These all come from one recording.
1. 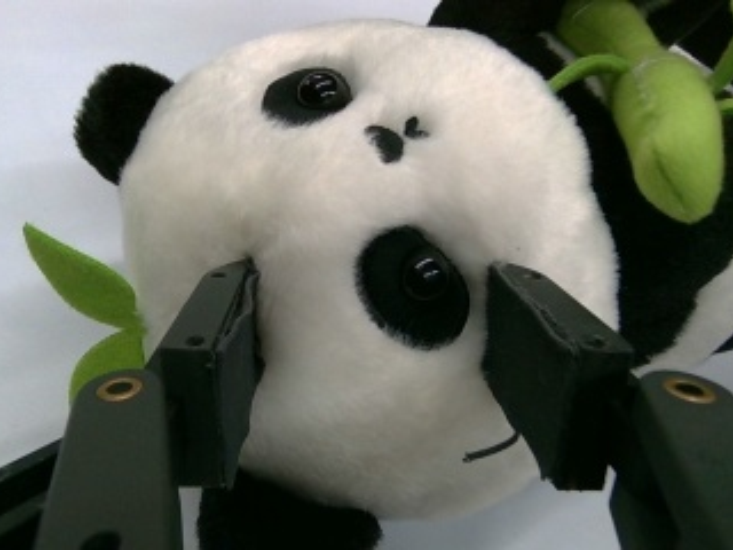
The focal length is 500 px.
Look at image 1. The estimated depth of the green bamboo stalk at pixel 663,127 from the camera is 4.2 inches.
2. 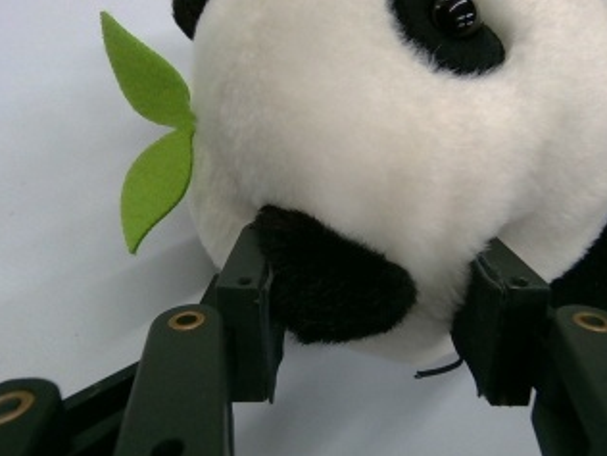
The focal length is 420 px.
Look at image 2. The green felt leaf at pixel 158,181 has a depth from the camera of 4.6 inches.
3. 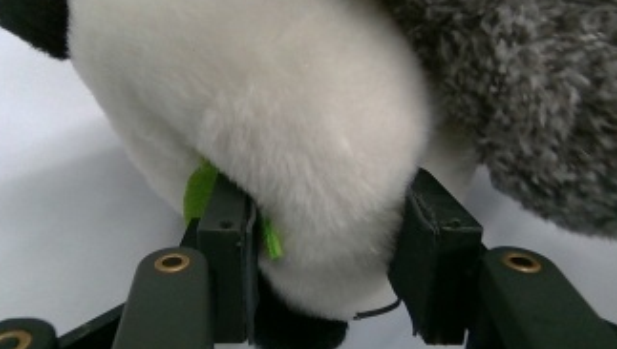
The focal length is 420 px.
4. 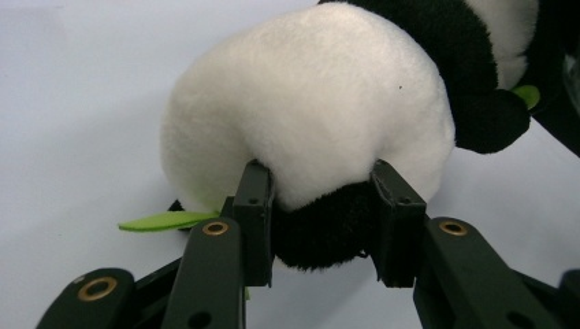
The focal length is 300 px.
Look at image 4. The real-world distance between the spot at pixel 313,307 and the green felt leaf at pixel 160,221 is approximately 4.0 inches.
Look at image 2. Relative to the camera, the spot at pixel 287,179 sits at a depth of 3.5 inches.
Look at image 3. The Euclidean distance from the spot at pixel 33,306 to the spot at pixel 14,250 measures 0.8 inches.
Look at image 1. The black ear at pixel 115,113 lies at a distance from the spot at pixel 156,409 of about 3.5 inches.
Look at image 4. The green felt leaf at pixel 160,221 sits 5.0 inches from the camera.
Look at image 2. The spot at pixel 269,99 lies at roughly 3.3 inches from the camera.
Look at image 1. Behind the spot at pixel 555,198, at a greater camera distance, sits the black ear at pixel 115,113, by 0.9 inches.
